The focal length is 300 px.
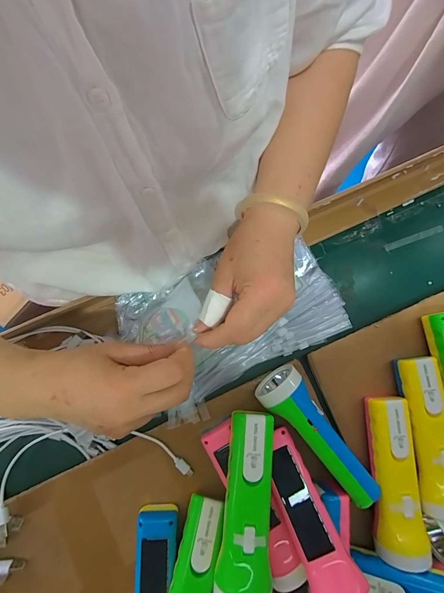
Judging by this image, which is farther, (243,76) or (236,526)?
(236,526)

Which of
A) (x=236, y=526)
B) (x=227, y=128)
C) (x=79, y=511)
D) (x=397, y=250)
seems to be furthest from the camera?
(x=397, y=250)

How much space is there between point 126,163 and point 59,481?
1.145ft

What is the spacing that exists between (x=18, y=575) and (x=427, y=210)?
665 millimetres

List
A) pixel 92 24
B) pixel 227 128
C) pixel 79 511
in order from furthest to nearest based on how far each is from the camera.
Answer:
pixel 79 511
pixel 227 128
pixel 92 24

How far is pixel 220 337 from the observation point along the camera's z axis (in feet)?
0.779

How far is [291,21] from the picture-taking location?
0.684 feet

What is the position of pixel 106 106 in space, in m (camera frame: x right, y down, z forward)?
(-0.069, -0.114, 0.180)

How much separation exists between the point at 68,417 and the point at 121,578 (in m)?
0.235

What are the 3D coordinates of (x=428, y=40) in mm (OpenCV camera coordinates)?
(257, -318, 375)

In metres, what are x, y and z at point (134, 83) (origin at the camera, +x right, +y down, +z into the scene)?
(-0.051, -0.125, 0.177)

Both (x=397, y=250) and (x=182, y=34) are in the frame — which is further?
(x=397, y=250)

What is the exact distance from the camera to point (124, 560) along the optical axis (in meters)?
0.334

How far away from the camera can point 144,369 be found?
0.764 ft

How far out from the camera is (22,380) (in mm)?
228

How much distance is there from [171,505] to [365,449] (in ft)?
0.747

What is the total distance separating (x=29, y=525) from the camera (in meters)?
0.332

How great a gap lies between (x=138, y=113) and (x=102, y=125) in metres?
0.023

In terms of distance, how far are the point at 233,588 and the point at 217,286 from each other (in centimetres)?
26.4

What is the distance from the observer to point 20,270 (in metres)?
0.338

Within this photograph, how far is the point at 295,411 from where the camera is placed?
0.316 m

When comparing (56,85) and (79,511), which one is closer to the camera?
(56,85)

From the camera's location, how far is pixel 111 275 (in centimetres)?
32.7
